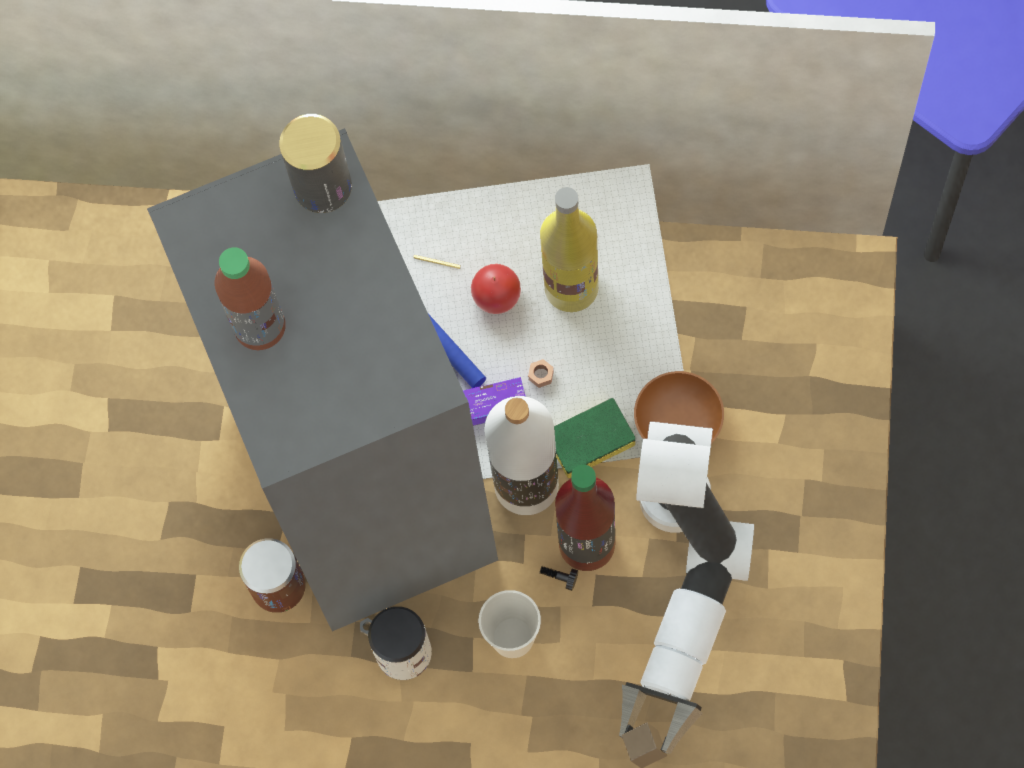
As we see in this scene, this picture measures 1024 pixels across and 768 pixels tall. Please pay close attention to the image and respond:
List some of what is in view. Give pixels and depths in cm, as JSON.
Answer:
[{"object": "block", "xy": [643, 745], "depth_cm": 288.8}]

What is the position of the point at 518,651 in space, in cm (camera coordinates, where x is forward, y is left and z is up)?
(300.7, -0.8, -34.7)

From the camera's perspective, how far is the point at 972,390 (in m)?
3.942

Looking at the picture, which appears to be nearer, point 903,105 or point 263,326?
point 263,326

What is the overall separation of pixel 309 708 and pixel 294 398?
26.65 inches

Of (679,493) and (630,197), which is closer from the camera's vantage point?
(679,493)

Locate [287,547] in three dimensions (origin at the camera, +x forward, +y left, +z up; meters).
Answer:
(3.030, 0.293, -0.213)

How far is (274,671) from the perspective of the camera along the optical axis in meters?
3.084

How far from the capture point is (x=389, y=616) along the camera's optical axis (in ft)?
9.808

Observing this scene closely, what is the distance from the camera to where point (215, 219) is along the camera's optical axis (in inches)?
102.63

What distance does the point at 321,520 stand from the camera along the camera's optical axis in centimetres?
267.1

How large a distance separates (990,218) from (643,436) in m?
1.178

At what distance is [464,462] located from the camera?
2696 millimetres

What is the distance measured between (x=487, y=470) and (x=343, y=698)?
1.200 feet

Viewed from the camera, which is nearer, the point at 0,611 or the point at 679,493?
the point at 679,493

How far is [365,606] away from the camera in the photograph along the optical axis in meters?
3.056

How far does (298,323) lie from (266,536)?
657 millimetres

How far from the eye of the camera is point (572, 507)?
114.60 inches
